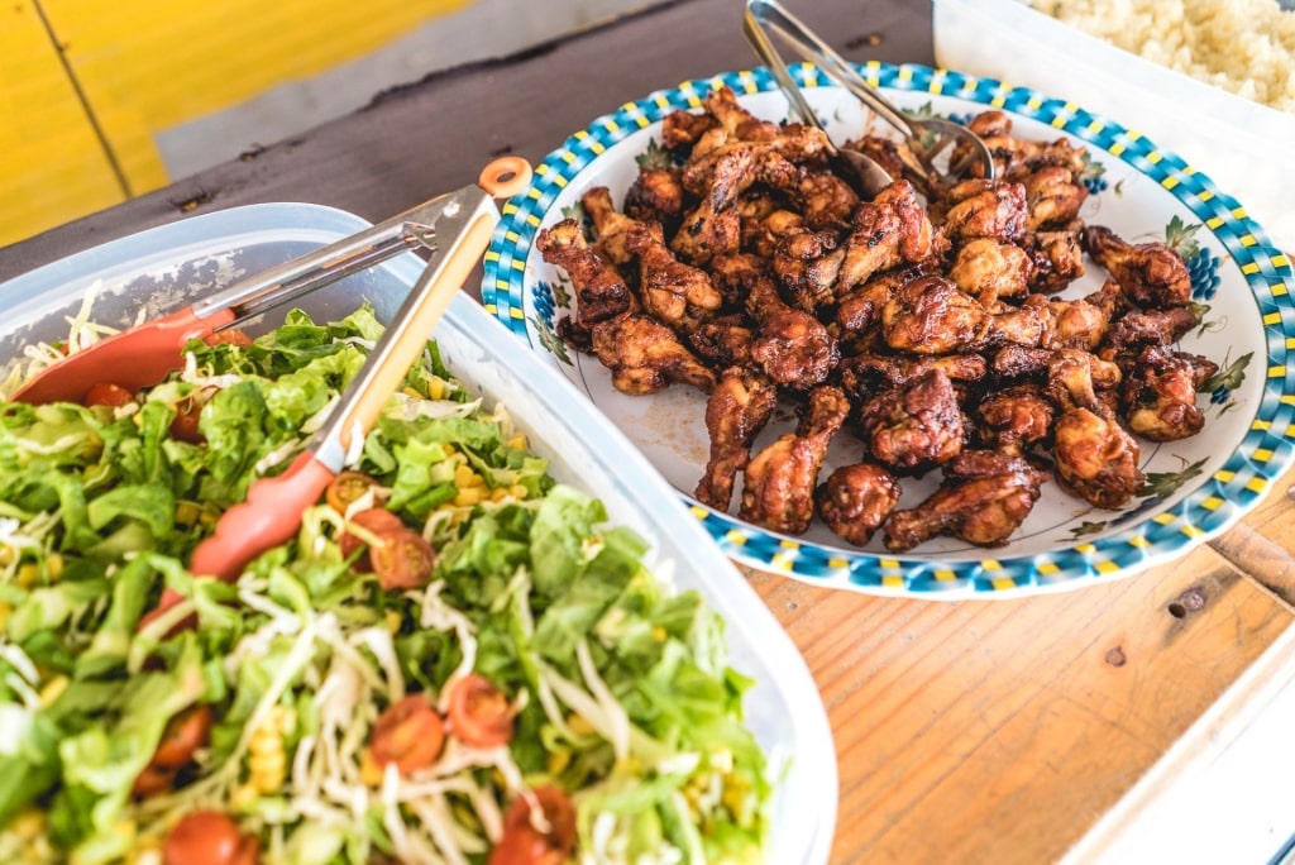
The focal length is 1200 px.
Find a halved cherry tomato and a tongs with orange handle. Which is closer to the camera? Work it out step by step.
Halved cherry tomato: pixel (409, 735), depth ~ 40.8 cm
Tongs with orange handle: pixel (224, 311), depth ~ 53.3 cm
Comparison: 40.8 < 53.3
Closer: halved cherry tomato
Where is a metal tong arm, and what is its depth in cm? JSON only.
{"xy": [414, 316], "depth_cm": 47.6}
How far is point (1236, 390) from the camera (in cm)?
59.4
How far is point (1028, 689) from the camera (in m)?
0.520
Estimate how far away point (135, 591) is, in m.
0.444
